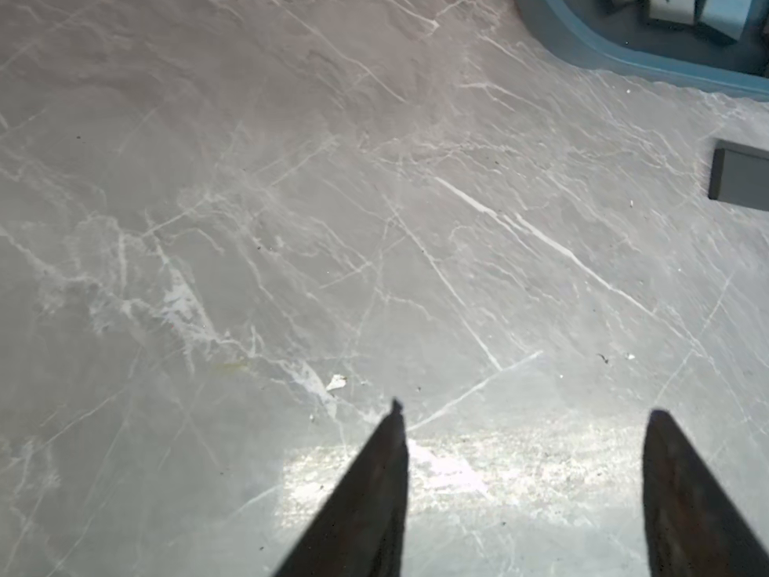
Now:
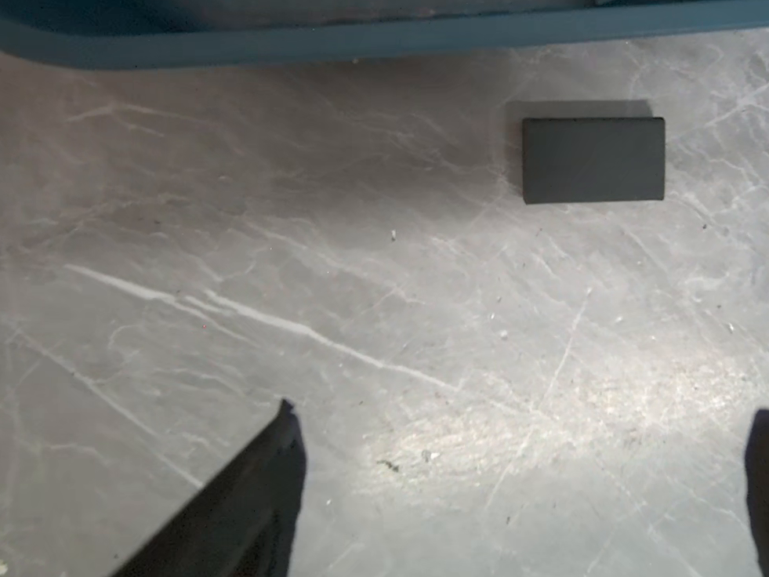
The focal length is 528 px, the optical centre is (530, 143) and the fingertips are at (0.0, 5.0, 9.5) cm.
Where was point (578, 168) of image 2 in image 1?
[747, 183]
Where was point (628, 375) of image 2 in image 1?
[751, 327]
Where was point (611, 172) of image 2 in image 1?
[765, 191]
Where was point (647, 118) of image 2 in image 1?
out of view
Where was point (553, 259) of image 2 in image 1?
[718, 240]
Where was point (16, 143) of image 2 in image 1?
[424, 92]
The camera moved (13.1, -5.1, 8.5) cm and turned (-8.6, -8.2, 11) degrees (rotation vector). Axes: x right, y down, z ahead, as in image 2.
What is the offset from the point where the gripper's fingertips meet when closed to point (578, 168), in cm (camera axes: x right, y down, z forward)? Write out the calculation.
Same point in image 1: (747, 183)
Lens distortion: small
Without the rotation = (747, 183) rotated by (8.6, 8.2, -11) degrees = (839, 51)
Shift in x = 839 - 578 = 261 px
Pixels from centre = 839 - 530 = 309 px
Depth = (focal length * move right - pixels from centre * move ahead) / shift = (528 * 13.1 - 309 * 8.5) / 261 = (6916.8 - 2626.5) / 261 = 4290.3 / 261 = 16.4 cm
Right of the camera = (x - centre x) * depth / focal length = (578 - 530) * 16.4 / 528 = 1.5 cm
Down from the camera = (y - centre y) * depth / focal length = (168 - 143) * 16.4 / 528 = 0.8 cm
Offset = (right, down, depth) - fingertips = (1.5, 0.8, 16.4) - (0.0, 5.0, 9.5) = (1.5, -4.2, 6.9) cm
Between the fingers? no
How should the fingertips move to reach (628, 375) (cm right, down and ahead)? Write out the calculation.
Same point in image 1: (751, 327)
Lens distortion: small
Without the rotation = (751, 327) rotated by (8.6, 8.2, -11) degrees = (862, 199)
Shift in x = 862 - 628 = 234 px
Pixels from centre = 862 - 530 = 332 px
Depth = (focal length * move right - pixels from centre * move ahead) / shift = (528 * 13.1 - 332 * 8.5) / 234 = (6916.8 - 2822) / 234 = 4094.8 / 234 = 17.5 cm
Right of the camera ~ 3.3 cm
Down from the camera ~ 7.2 cm
Offset = (right, down, depth) - fingertips = (3.3, 7.2, 17.5) - (0.0, 5.0, 9.5) = (3.3, 2.2, 8.0) cm
Between the fingers? no
